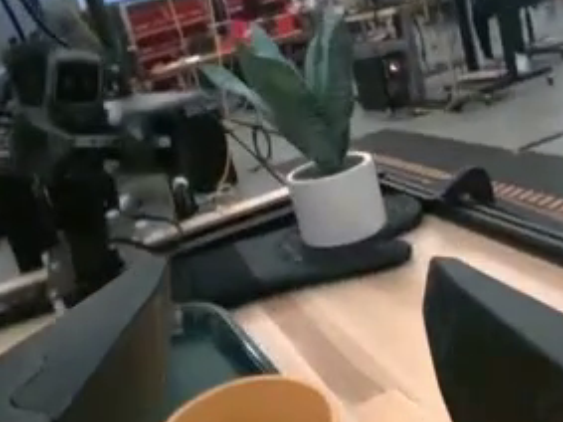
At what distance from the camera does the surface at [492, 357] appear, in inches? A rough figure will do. around 3in
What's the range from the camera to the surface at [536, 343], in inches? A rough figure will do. around 3in
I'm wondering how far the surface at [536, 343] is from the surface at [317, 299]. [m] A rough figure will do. around 0.55m
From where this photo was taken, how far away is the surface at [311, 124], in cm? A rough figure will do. around 68cm
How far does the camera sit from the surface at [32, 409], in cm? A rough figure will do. around 6cm
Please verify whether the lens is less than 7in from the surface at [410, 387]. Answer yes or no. no
